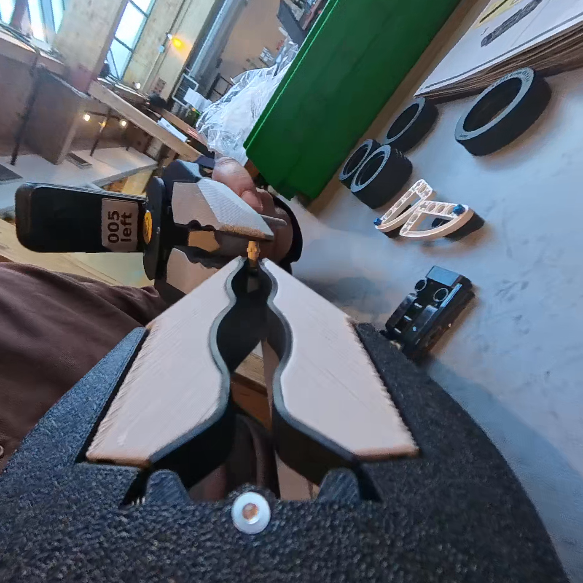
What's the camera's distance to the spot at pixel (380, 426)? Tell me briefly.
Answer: The estimated depth of the spot at pixel (380, 426) from the camera is 2.8 inches.
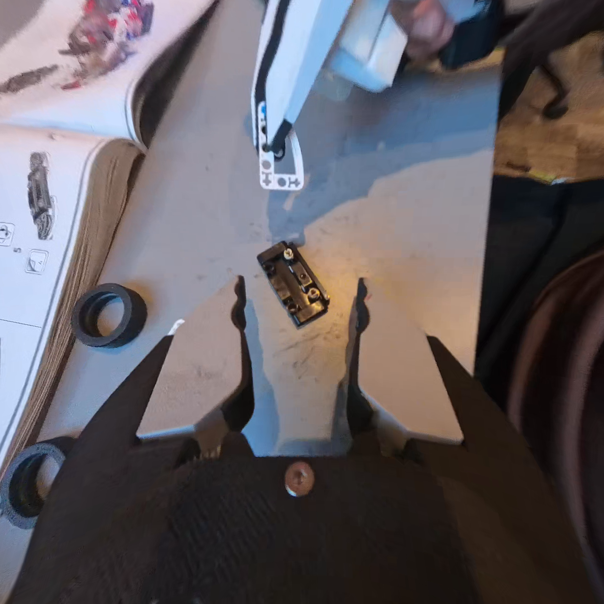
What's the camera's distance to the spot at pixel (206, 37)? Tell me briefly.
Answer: The estimated depth of the spot at pixel (206, 37) from the camera is 9.6 inches.
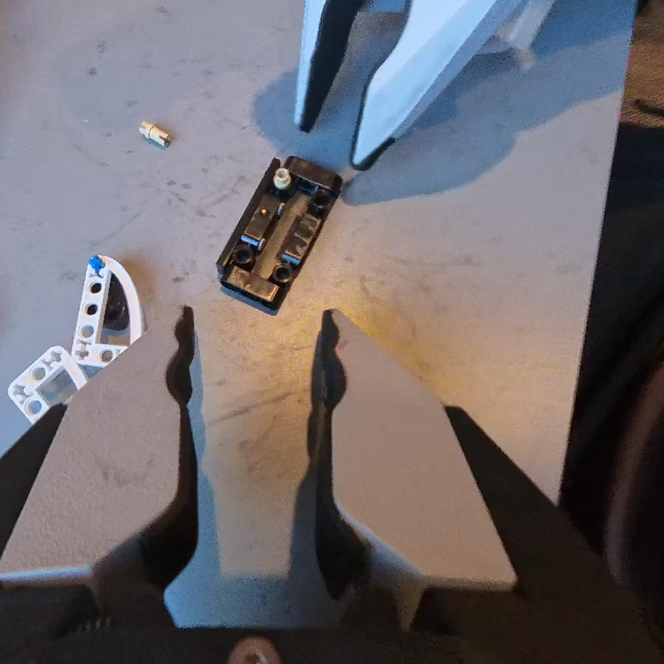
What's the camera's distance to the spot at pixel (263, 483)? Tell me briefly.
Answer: The estimated depth of the spot at pixel (263, 483) from the camera is 5.8 inches.
